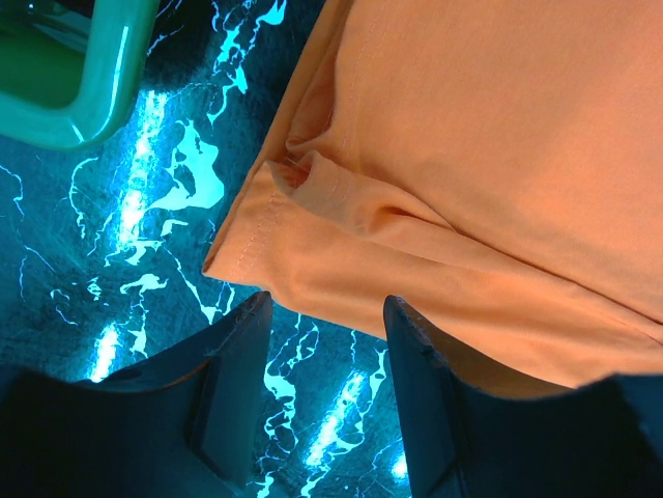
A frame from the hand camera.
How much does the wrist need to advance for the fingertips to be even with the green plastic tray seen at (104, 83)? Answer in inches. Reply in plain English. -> Depth-wise, along the approach, the green plastic tray seen at (104, 83) lies in front of the fingers by 0.6 inches.
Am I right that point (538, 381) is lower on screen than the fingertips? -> Yes.
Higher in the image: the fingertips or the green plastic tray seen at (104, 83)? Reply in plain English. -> The green plastic tray seen at (104, 83) is higher in the image.
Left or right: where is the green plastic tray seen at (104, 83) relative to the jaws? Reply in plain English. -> Horizontally, the green plastic tray seen at (104, 83) is offset from the gripper to the left.
